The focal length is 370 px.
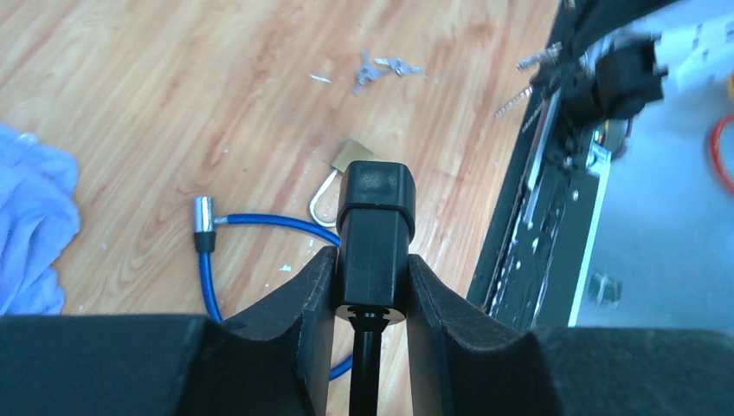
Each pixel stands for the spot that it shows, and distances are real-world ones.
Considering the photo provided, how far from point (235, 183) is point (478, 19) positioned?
45.4 centimetres

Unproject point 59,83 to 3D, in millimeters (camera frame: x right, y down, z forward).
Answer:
(-355, -145, 417)

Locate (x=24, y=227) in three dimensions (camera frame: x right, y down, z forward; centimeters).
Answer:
(-32.7, 1.4, 34.6)

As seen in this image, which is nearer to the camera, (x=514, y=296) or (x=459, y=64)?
(x=514, y=296)

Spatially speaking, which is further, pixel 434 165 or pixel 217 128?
pixel 434 165

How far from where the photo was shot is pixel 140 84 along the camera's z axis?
439 mm

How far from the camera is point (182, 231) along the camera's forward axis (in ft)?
1.369

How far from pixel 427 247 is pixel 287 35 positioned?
0.339m

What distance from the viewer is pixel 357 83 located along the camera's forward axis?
1.682 ft

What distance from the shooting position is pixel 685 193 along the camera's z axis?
2.049ft

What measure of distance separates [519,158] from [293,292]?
20.99 inches

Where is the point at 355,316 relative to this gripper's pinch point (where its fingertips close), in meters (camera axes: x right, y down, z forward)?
(-0.005, 0.013, -0.037)

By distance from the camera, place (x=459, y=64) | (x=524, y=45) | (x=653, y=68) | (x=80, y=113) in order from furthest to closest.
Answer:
(x=524, y=45), (x=459, y=64), (x=653, y=68), (x=80, y=113)

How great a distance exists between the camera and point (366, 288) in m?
0.109

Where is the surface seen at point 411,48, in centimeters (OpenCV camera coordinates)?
(5.6, -24.1, 54.9)

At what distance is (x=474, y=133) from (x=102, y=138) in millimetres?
471

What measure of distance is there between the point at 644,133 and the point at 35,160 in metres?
0.855

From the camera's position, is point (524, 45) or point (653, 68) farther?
point (524, 45)

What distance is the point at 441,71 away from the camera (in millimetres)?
553

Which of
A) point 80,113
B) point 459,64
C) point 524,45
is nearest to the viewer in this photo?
point 80,113

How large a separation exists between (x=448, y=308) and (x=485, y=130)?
0.504 meters

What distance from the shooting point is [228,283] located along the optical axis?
16.46 inches

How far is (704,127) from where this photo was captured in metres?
0.673

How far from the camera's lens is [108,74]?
43.2 centimetres

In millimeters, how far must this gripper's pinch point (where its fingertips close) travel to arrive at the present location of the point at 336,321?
316

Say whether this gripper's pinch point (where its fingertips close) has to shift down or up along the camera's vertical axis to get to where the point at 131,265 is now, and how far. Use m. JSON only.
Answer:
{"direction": "down", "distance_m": 0.039}

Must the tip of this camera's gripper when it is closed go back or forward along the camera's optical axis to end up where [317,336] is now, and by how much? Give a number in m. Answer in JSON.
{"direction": "back", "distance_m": 0.064}
